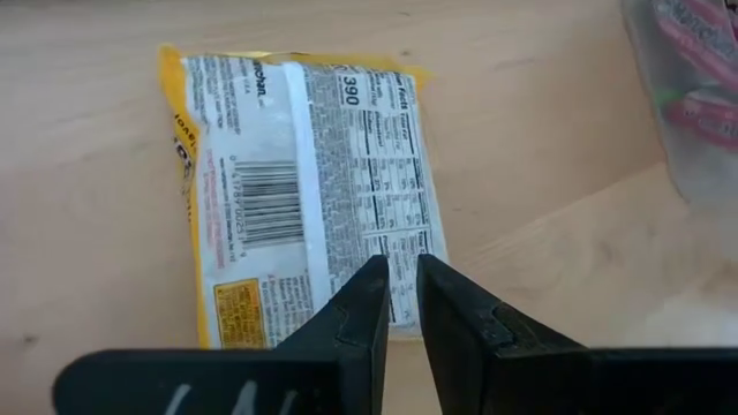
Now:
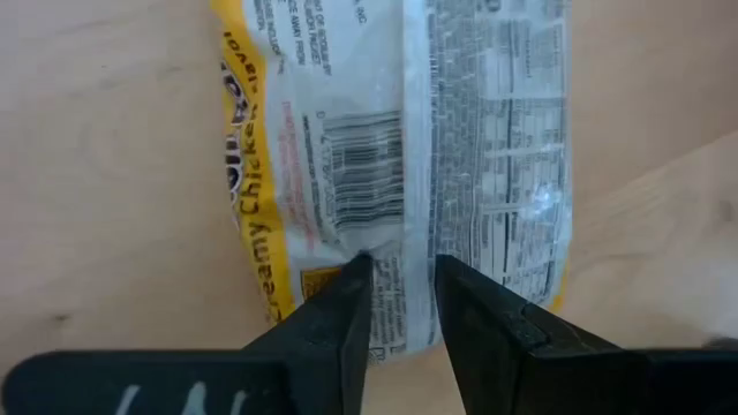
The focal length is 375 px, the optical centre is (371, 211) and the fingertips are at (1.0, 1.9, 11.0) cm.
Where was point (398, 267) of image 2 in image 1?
[305, 284]
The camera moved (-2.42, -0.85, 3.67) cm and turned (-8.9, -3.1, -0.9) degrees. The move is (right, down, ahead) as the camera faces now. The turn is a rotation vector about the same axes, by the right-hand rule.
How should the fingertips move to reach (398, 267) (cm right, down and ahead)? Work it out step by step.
Same point in image 1: (305, 284)
Lens distortion: small
Corrected for the turn = (305, 284) rotated by (8.9, 3.1, 0.9) degrees = (326, 224)
Disparity in x = 326 − 398 = -72 px
Pixels from centre = 326 − 371 = -45 px
Depth = (focal length × move right − pixels from centre × move ahead) ÷ disparity = (375 × (-2.42) − (-45) × 3.67) ÷ (-72) = (-907.5 − (-165.15)) ÷ (-72) = -742.35 ÷ (-72) = 10.3 cm
Right of the camera = (x − centre x) × depth ÷ focal length = (398 − 371) × 10.3 ÷ 375 = 0.7 cm
Down from the camera = (y − centre y) × depth ÷ focal length = (267 − 211) × 10.3 ÷ 375 = 1.5 cm
Offset = (right, down, depth) − fingertips = (0.7, 1.5, 10.3) − (1.0, 1.9, 11.0) = (-0.3, -0.4, -0.7) cm
If I closed now, would that point be between the fingertips? yes
